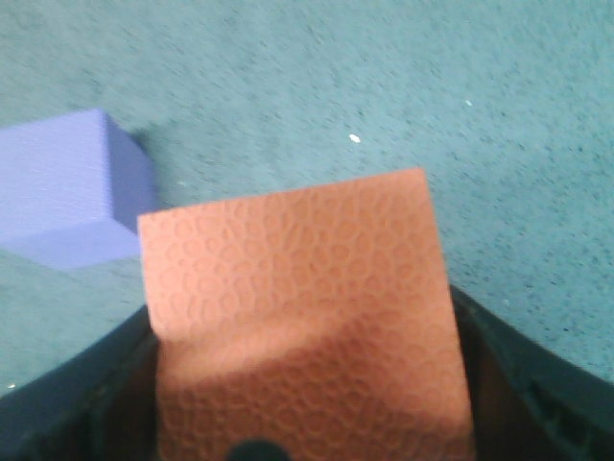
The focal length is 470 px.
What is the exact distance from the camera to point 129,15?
33.8 centimetres

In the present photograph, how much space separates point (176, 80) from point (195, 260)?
25.2cm

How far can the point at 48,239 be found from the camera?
0.230 meters

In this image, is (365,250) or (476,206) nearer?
(365,250)

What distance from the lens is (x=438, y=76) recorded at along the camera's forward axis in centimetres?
30.3

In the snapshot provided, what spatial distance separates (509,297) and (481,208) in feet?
0.164

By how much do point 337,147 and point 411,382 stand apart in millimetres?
216

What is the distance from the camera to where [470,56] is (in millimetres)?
300

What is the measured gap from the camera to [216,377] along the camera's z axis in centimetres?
9.0

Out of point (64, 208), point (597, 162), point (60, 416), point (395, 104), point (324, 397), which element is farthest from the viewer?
point (395, 104)

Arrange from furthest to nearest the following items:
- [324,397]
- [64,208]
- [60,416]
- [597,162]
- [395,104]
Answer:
[395,104], [597,162], [64,208], [324,397], [60,416]

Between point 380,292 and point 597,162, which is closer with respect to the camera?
point 380,292

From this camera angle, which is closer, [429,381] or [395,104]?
[429,381]

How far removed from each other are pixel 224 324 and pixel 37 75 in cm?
31.7

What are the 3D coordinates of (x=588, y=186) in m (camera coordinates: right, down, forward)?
(0.154, -0.012, 0.260)

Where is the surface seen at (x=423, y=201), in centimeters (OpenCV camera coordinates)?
(2.3, -0.2, 9.5)

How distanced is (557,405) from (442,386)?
0.94 inches

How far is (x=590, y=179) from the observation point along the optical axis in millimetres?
262

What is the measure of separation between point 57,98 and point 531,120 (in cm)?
30.6

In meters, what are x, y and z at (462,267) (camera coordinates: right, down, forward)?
(0.084, 0.031, 0.254)

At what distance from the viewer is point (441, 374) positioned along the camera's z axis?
0.090 metres

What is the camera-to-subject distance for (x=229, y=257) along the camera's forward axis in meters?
0.093

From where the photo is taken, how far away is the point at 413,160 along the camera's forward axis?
0.285m
